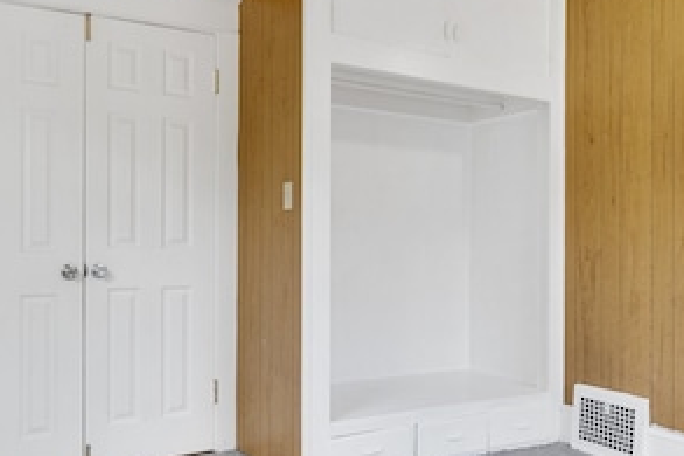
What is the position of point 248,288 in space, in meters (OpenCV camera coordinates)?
(-0.47, 0.30, 3.32)

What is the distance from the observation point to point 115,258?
310cm

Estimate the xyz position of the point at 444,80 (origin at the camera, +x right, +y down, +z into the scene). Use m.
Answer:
(0.49, -0.72, 3.31)

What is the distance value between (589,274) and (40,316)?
2714mm

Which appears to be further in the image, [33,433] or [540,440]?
[540,440]

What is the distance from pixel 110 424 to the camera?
3.07m

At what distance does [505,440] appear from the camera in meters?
3.46

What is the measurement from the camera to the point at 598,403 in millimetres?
3441

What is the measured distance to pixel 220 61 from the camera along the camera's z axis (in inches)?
133

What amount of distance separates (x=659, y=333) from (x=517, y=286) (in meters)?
0.85

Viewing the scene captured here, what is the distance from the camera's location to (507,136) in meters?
3.97

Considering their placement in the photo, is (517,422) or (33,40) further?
(517,422)

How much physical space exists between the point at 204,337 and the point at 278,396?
1.84 feet

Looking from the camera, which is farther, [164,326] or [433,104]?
[433,104]

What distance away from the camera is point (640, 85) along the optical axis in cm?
333

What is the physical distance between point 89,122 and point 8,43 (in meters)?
0.47

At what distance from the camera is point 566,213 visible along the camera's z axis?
12.1 feet

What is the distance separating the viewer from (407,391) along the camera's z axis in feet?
11.7

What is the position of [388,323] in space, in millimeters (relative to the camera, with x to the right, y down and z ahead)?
(267, 565, 3953)

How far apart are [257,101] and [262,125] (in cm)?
13

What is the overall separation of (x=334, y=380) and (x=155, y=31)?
2.09m
